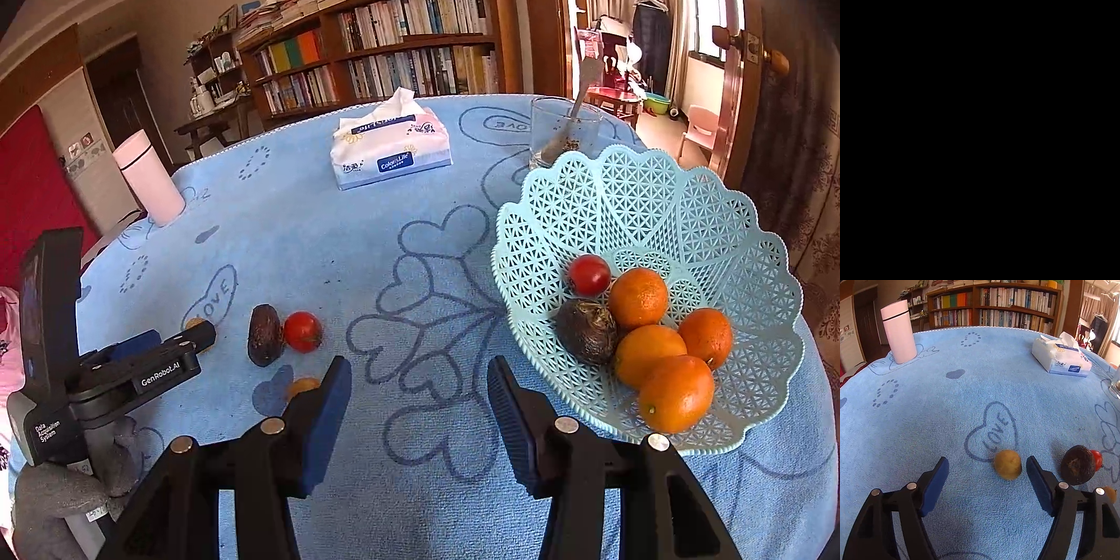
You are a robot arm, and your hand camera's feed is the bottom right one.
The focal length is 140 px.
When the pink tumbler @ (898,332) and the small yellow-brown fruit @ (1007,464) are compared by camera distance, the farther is the pink tumbler.
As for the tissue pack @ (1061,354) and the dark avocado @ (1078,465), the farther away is the tissue pack.
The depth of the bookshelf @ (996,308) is 96.2 cm.
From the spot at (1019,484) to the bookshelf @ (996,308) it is 140.9 cm.
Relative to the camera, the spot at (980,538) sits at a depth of 8.3 cm.
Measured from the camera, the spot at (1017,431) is 15.3 cm away.
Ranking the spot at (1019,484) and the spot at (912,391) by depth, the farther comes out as the spot at (912,391).
